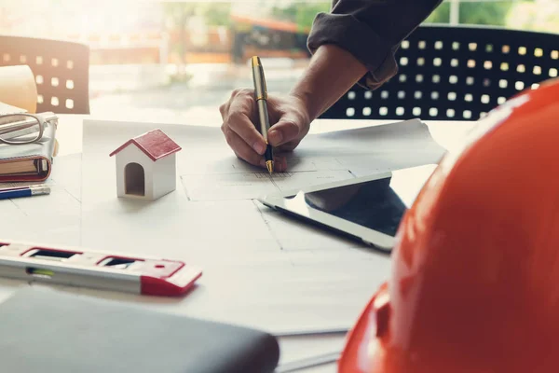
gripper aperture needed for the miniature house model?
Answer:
7.3 cm
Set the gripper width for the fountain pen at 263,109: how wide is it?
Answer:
1.1 cm
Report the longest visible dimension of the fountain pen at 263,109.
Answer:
14.6 cm
